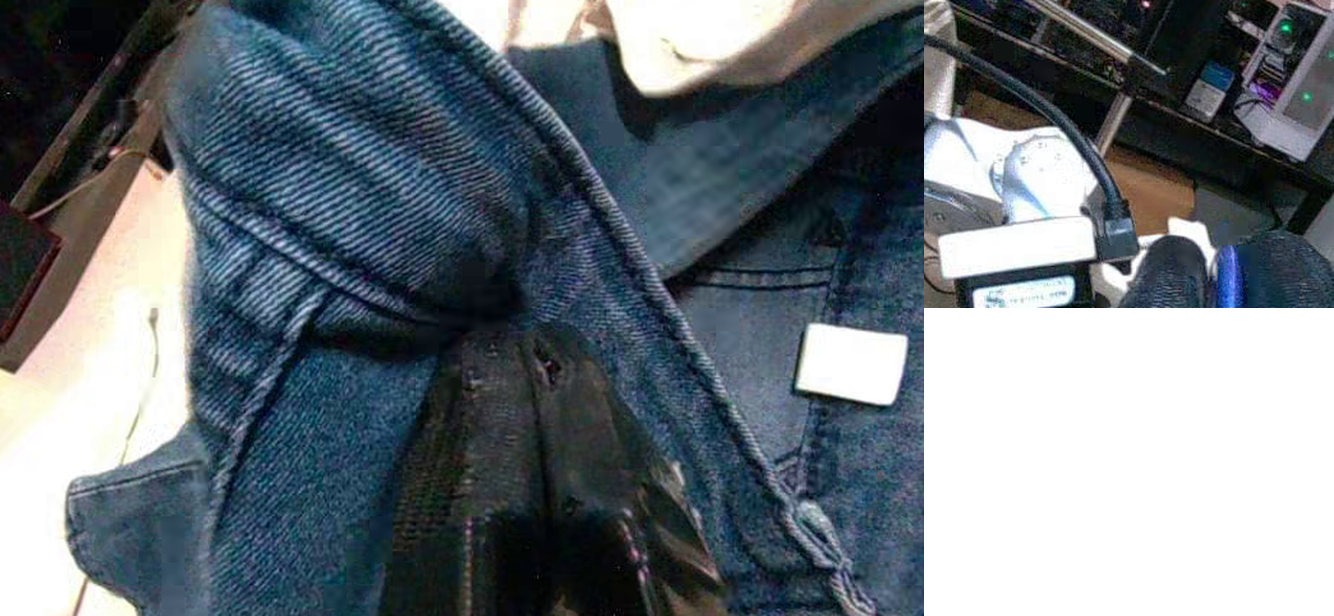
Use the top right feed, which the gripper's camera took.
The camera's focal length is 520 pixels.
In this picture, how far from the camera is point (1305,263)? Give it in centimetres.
It's about 7.6 centimetres away.

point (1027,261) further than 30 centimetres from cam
nope

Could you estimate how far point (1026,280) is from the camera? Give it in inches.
It's 6.8 inches away.

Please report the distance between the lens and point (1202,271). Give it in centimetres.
8.3 centimetres, roughly.

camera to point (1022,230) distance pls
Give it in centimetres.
17.4 centimetres, roughly.

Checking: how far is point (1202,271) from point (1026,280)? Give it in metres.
Around 0.103 metres.

